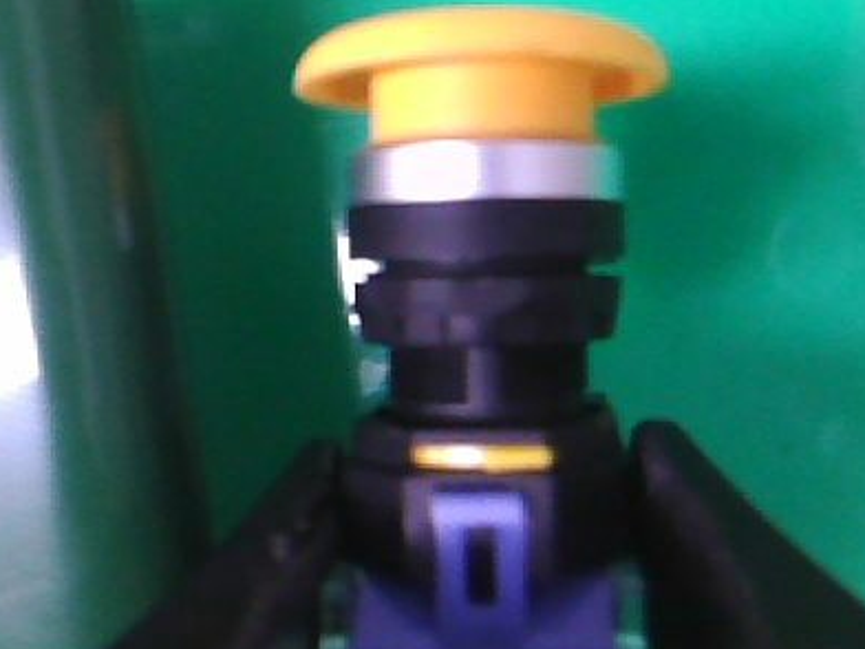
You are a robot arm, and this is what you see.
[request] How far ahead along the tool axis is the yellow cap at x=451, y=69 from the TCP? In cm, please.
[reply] 0.7 cm
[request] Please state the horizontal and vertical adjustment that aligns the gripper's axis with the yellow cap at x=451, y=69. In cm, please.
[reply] 0.6 cm to the left, 4.7 cm up
